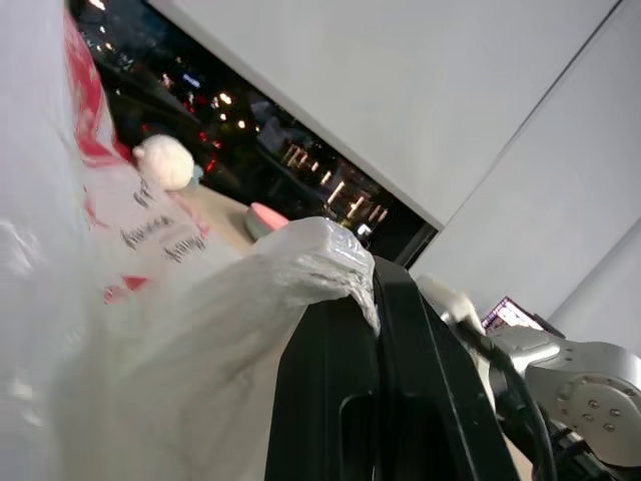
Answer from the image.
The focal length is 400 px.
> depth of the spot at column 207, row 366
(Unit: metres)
0.097
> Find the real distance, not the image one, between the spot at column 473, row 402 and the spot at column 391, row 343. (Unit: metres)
0.015
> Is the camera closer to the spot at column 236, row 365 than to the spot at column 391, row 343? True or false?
false
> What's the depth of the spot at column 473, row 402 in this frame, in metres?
0.056
